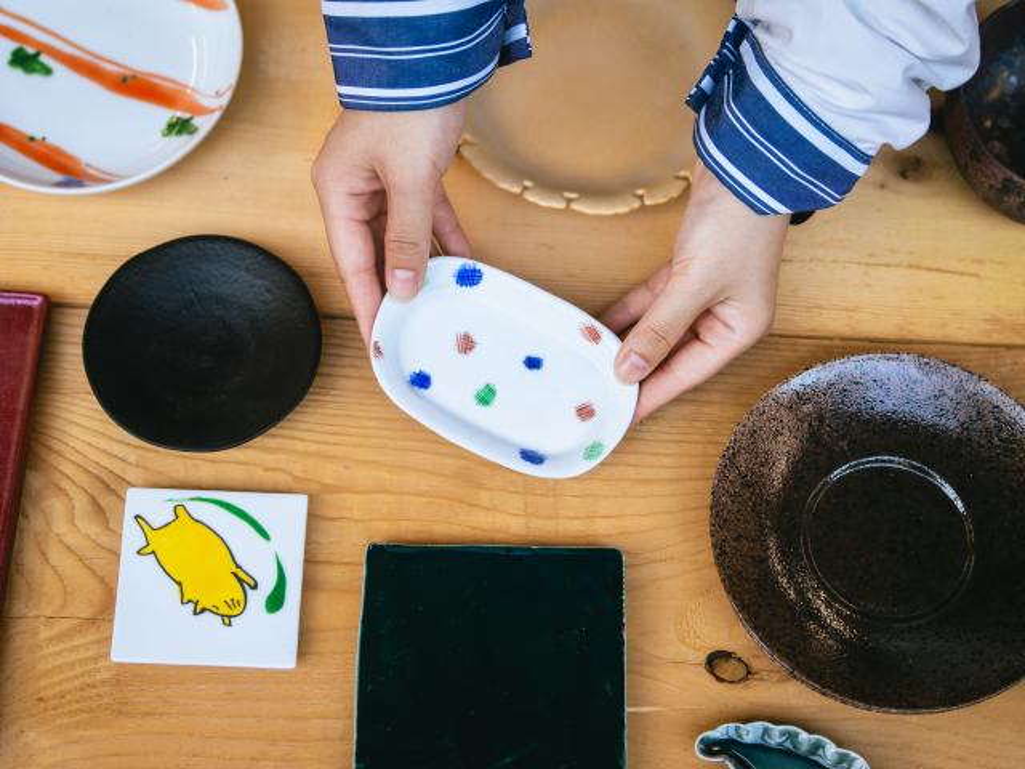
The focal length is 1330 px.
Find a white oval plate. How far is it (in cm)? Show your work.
Pixel: (505, 369)
Endpoints: (383, 308), (623, 433)
Size in pixels = √((623 − 383)² + (433 − 308)²) = 271 px
Real size ≈ 15.1 cm
Distance from the camera = focal length × real size ÷ size in pixels = 1330 × 15.1 ÷ 271 = 74.1 cm
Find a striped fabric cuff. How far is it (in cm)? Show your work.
Pixel: (767, 133)
Endpoints: (708, 66), (830, 205)
Size in pixels = √((830 − 708)² + (205 − 66)²) = 185 px
Real size ≈ 9.5 cm
Distance from the camera = focal length × real size ÷ size in pixels = 1330 × 9.5 ÷ 185 = 68.3 cm
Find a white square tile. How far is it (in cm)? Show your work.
Pixel: (210, 579)
Endpoints: (117, 604), (301, 553)
Size in pixels = √((301 − 117)² + (604 − 553)²) = 191 px
Real size ≈ 10.3 cm
Distance from the camera = focal length × real size ÷ size in pixels = 1330 × 10.3 ÷ 191 = 71.7 cm
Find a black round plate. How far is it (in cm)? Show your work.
Pixel: (202, 343)
Endpoints: (85, 367), (317, 319)
Size in pixels = √((317 − 85)² + (367 − 319)²) = 237 px
Real size ≈ 13.1 cm
Distance from the camera = focal length × real size ÷ size in pixels = 1330 × 13.1 ÷ 237 = 73.5 cm
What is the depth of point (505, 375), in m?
0.740
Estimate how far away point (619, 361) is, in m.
0.720
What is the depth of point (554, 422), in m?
0.737
